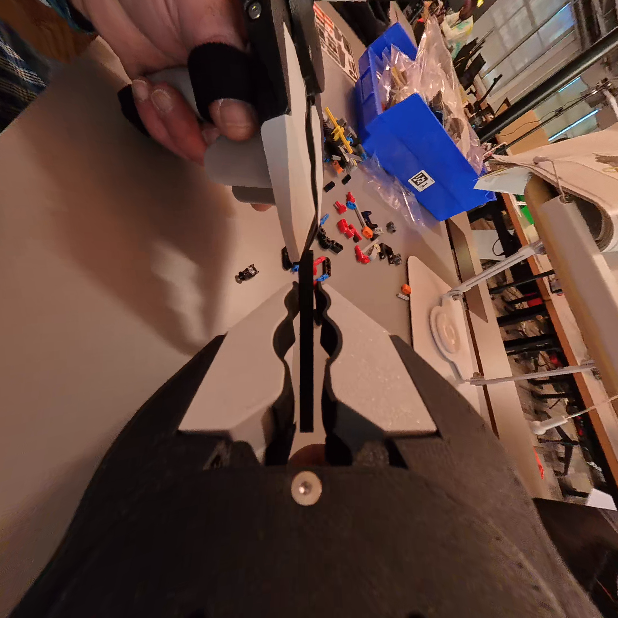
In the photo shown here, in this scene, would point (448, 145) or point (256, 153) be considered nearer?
point (256, 153)

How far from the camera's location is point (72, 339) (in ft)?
0.422

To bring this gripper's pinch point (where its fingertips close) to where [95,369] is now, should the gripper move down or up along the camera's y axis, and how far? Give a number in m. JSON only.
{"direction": "down", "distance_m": 0.045}

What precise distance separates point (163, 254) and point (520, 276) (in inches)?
78.28

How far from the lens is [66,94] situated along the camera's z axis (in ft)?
0.535

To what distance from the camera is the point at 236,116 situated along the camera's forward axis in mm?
121

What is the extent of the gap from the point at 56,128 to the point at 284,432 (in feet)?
0.772

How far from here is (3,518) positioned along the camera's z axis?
10.0 cm

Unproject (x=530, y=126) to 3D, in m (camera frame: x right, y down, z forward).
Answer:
(1.602, -1.316, 1.874)

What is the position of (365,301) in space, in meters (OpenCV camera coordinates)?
(0.064, -0.008, 0.297)

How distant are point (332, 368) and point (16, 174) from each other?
0.625 ft

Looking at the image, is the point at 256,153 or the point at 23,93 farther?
the point at 23,93

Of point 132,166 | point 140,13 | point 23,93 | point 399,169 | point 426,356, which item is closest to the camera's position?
point 140,13

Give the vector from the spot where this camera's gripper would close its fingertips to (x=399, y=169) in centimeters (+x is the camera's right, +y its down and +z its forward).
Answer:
(15.9, -22.9, 30.2)

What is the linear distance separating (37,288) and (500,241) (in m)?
2.291

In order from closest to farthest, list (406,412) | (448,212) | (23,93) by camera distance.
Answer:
(406,412) < (23,93) < (448,212)

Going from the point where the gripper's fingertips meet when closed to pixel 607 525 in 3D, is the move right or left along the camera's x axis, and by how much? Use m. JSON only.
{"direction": "right", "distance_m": 0.393}

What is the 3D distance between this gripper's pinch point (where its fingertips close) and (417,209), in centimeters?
40.8

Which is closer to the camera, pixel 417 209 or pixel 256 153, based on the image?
pixel 256 153

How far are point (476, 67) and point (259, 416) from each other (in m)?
7.302

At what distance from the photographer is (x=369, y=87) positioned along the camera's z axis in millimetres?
416

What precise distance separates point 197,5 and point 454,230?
0.654m

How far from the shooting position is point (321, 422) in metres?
0.206

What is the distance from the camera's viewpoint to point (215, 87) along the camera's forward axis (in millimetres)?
119

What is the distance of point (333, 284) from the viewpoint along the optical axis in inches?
10.72

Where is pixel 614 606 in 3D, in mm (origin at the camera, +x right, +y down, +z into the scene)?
(359, 349, 305)

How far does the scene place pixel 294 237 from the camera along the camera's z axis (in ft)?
0.436
